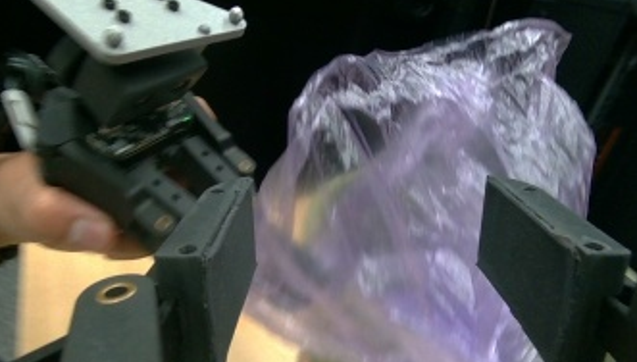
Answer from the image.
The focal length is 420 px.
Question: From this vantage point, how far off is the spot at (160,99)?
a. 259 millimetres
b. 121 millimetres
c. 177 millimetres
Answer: c.

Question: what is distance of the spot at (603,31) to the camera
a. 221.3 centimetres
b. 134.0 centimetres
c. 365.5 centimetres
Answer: b.

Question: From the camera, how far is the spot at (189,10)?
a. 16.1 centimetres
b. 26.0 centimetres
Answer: a.

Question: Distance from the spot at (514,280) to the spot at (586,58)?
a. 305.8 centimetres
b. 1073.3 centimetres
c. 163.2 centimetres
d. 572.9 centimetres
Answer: c.

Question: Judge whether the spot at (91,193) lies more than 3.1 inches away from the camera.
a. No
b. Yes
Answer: b.

